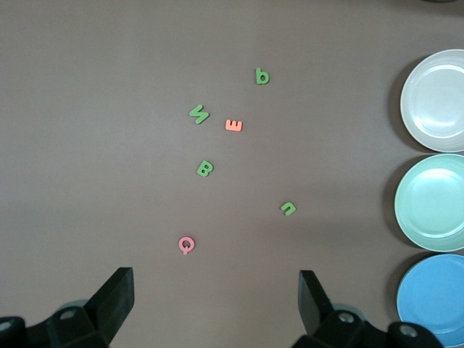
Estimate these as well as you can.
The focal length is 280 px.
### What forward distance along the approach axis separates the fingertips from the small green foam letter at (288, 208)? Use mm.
About 425 mm

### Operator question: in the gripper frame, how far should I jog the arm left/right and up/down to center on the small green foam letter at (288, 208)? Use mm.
124 mm to the right and 41 mm down

